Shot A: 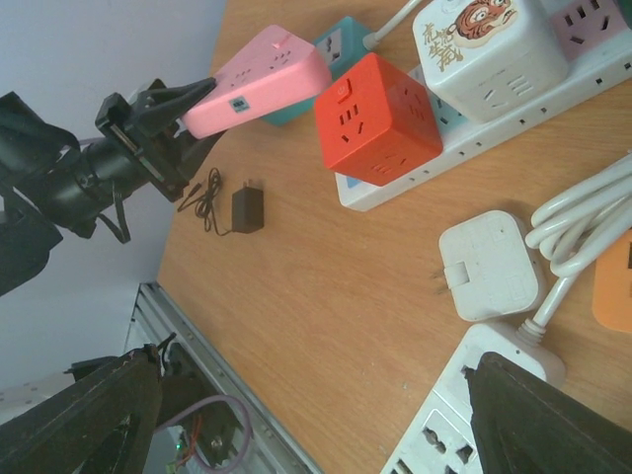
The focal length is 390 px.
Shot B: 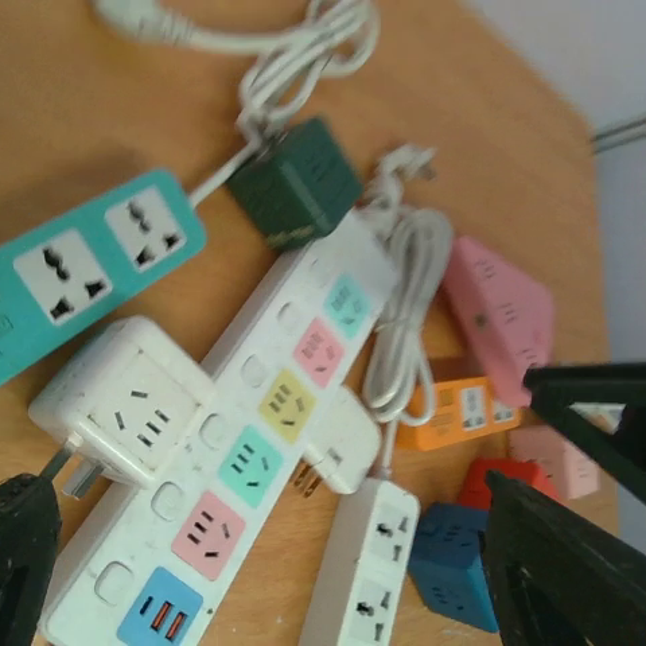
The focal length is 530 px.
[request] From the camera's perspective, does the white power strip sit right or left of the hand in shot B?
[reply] Left.
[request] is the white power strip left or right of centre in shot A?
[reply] Right.
